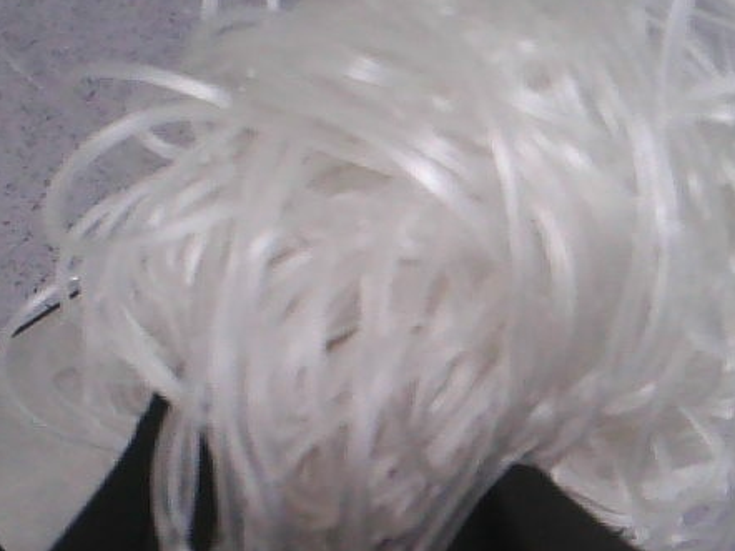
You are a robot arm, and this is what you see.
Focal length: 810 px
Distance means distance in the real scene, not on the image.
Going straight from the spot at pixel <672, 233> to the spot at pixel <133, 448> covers 7.5 cm.
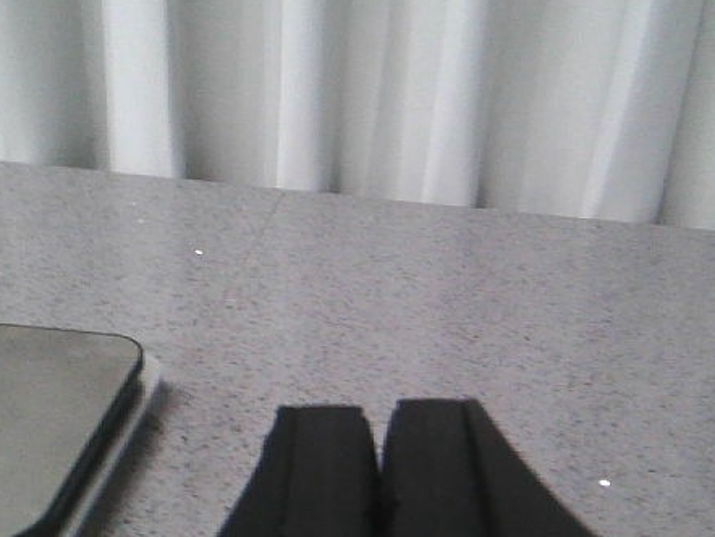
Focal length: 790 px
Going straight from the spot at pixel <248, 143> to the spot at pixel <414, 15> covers 19.0 cm.
